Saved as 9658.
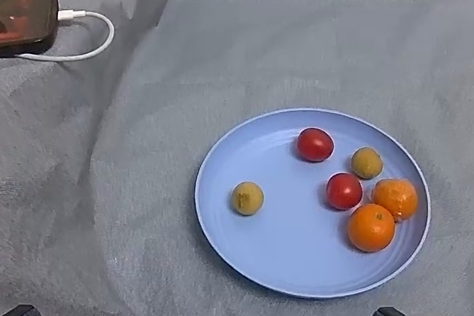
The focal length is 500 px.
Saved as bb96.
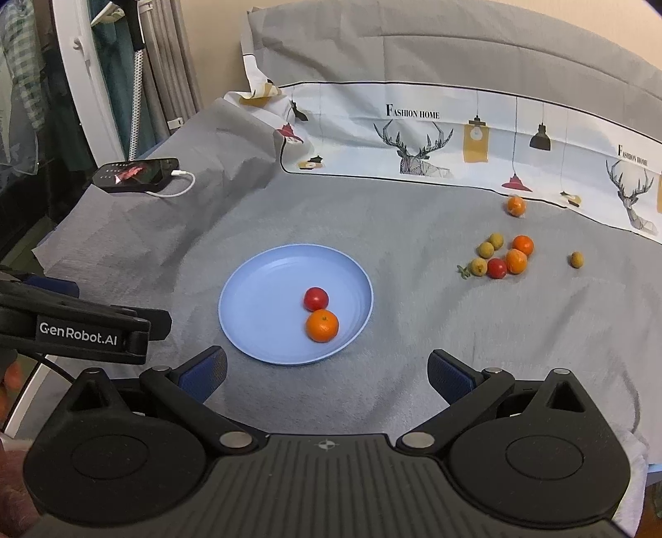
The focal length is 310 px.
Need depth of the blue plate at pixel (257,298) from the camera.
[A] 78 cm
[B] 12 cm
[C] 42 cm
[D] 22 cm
C

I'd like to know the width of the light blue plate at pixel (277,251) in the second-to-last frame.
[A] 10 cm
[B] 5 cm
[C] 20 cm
C

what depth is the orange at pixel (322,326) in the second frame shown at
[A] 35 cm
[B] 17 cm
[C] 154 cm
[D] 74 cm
A

